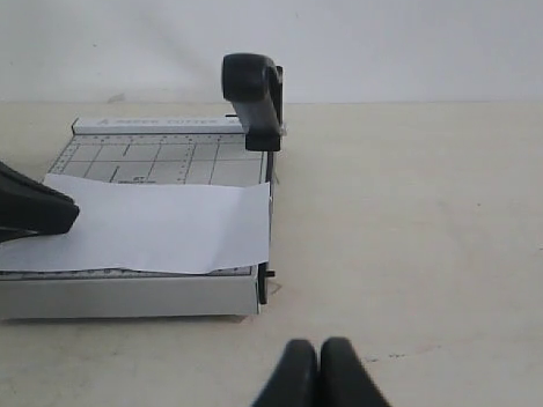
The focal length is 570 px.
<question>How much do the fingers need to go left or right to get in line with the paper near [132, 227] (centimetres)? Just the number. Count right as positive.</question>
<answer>-12.7</answer>
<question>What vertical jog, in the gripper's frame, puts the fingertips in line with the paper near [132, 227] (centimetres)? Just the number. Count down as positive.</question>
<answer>6.6</answer>
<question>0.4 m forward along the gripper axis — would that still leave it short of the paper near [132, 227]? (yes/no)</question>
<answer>No</answer>
